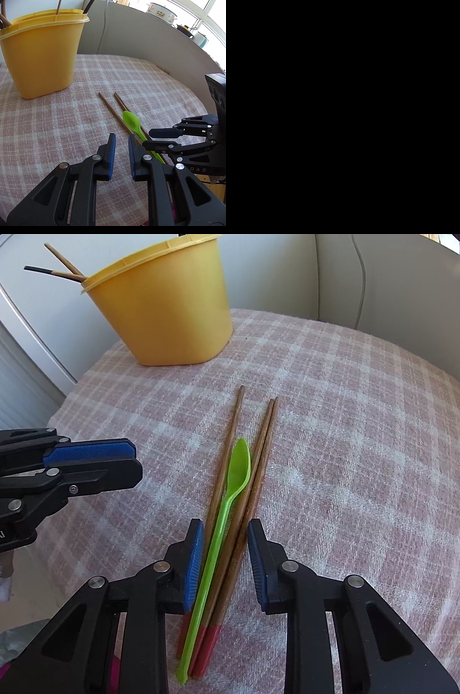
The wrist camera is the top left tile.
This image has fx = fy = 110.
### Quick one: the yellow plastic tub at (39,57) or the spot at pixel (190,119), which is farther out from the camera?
The spot at pixel (190,119) is farther.

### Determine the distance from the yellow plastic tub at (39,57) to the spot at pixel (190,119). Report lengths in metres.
The distance is about 0.255 m.

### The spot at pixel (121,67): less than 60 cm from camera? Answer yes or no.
Yes.

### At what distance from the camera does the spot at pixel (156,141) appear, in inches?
Maybe 5.7 in.

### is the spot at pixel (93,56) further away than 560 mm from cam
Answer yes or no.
No.

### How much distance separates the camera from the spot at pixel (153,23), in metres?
I'd estimate 0.285 m.

